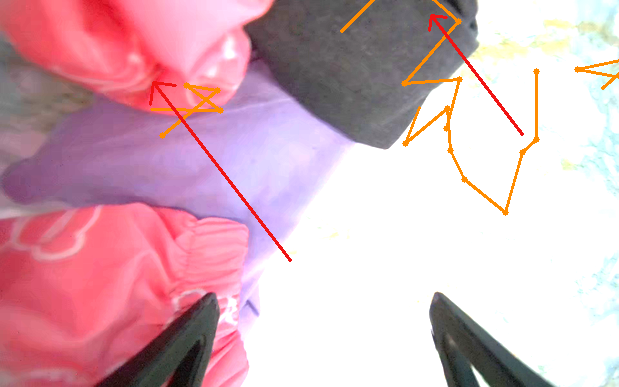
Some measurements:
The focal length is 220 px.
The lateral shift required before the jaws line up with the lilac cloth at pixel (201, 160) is 5.5 centimeters left.
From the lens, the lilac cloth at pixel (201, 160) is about 9.9 centimeters away.
